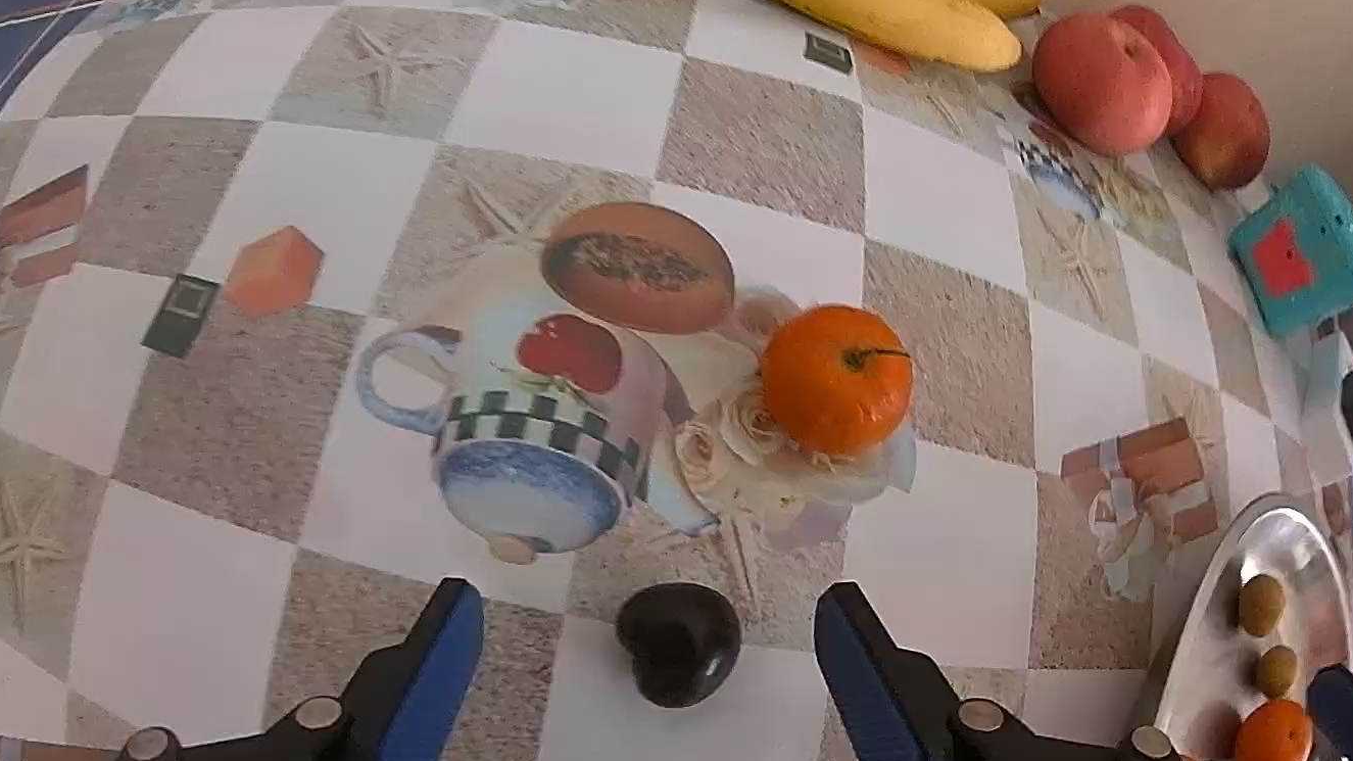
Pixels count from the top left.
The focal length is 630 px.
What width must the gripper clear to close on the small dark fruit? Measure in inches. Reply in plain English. The true width of the small dark fruit is 1.0 in.
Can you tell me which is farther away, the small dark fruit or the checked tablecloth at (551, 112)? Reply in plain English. Of the pair the small dark fruit and the checked tablecloth, the one farther out is the checked tablecloth.
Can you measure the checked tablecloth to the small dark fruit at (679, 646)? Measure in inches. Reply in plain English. The 3D distance between the checked tablecloth and the small dark fruit comes to 6.2 in.
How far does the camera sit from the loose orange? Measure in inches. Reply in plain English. The camera sees the loose orange at a depth of 5.3 in.
